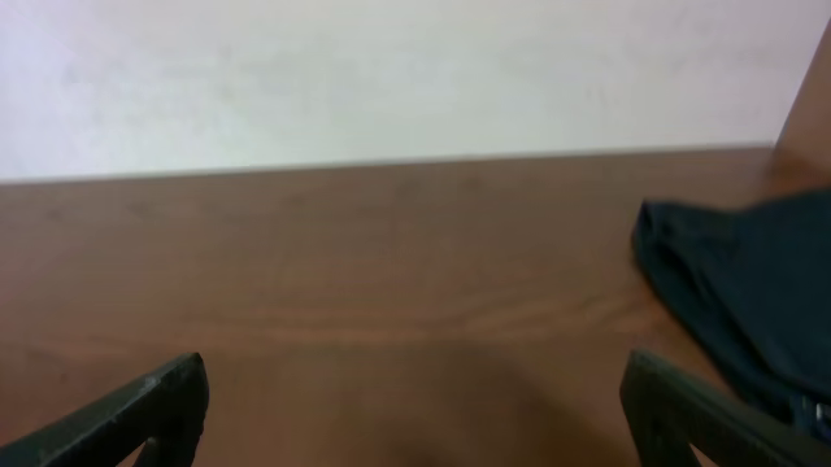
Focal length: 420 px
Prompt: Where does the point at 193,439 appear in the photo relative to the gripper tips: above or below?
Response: In the photo, the point at 193,439 is below the gripper tips.

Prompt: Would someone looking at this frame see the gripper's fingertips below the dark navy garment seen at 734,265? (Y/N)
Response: Y.

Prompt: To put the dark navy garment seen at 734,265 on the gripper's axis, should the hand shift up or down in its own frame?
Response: Move down.

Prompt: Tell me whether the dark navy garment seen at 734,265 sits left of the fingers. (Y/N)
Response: N.

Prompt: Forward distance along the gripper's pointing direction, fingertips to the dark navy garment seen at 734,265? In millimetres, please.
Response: About 227 mm along the axis.

